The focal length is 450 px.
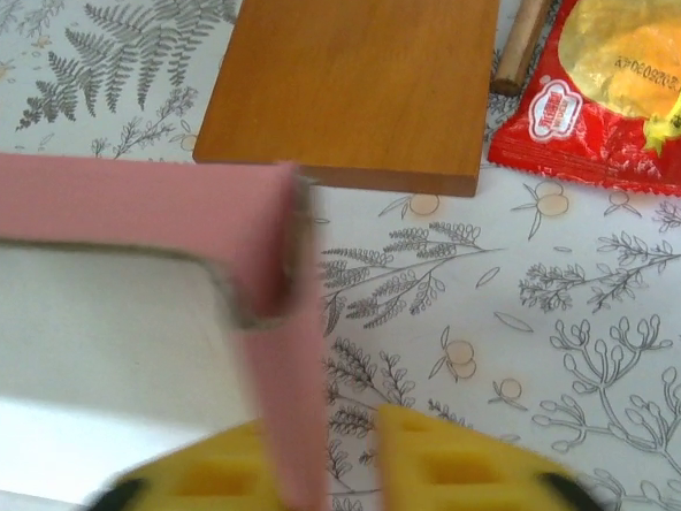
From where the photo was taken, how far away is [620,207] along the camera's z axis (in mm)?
164

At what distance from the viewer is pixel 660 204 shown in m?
0.161

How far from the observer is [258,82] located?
0.653 feet

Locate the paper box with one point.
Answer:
(115, 203)

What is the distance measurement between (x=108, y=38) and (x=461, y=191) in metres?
0.226

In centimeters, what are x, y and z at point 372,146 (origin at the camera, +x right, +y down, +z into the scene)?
(1.2, -4.2, 17.5)

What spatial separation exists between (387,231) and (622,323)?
3.49 inches

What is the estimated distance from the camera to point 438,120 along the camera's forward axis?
6.78 inches

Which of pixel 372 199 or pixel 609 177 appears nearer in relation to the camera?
pixel 609 177

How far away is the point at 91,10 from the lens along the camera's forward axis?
272 mm

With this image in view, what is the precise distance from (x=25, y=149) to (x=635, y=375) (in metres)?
0.306

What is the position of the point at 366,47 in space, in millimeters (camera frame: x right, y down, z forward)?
(11, -89, 192)

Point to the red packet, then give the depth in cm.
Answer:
(609, 86), 16.3 cm

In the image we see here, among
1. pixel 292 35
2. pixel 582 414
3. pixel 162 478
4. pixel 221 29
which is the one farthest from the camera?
pixel 221 29

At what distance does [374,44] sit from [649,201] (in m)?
0.124

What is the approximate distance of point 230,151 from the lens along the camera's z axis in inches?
7.49

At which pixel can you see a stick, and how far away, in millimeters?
(525,35), 182 millimeters

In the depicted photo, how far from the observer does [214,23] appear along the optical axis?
244 millimetres

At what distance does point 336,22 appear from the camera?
0.200 metres

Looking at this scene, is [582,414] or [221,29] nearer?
[582,414]

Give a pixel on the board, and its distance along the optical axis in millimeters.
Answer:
(356, 76), 188 millimeters
